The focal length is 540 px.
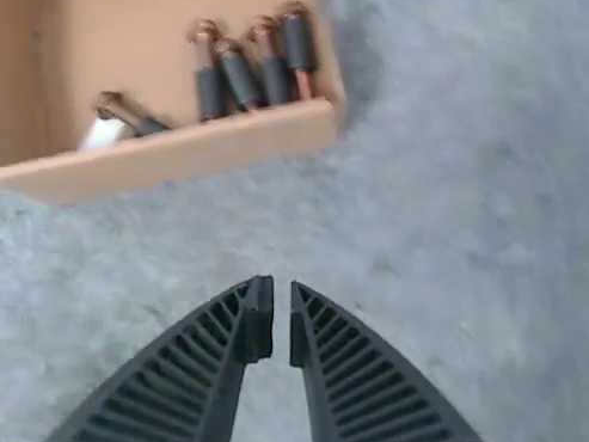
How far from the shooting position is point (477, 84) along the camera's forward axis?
0.332 metres

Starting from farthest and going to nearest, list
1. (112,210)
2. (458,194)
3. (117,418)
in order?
(112,210)
(458,194)
(117,418)

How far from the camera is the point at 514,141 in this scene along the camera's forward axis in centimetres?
32.3

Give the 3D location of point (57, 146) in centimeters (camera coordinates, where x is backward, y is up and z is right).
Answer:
(-35.8, 4.9, -15.4)

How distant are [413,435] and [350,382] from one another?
0.054 feet

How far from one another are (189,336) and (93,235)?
0.259 meters

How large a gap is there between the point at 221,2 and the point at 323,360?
315 millimetres

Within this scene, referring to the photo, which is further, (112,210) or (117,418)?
(112,210)

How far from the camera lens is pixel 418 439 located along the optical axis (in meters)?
0.085

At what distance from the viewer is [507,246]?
0.313m

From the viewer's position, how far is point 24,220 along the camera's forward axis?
35.4 centimetres

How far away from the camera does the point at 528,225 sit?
1.027 feet

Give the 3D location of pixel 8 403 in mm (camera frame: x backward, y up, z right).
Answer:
(-334, -109, -171)

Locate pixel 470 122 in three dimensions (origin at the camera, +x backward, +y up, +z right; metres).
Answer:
(-0.328, 0.061, 0.109)

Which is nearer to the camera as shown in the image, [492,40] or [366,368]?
[366,368]

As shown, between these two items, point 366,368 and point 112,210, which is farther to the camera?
point 112,210

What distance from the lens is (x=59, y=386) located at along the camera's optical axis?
0.332 m

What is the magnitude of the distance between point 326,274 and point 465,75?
15.3cm

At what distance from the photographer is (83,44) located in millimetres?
370

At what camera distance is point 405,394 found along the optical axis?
0.313 feet

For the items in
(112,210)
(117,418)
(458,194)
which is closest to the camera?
(117,418)

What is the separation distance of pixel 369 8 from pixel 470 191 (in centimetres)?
13.9

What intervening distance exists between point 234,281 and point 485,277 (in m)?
0.149
